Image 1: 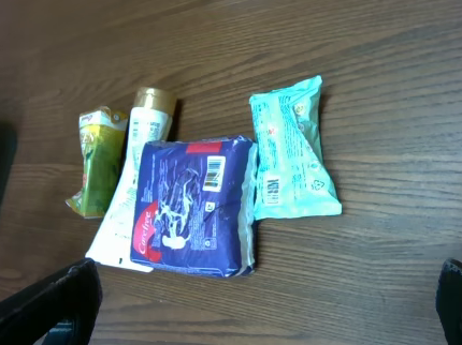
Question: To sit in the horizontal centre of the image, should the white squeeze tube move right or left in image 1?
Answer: right

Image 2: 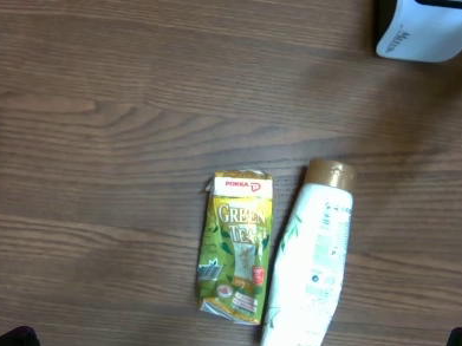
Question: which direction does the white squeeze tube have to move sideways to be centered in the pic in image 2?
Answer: left

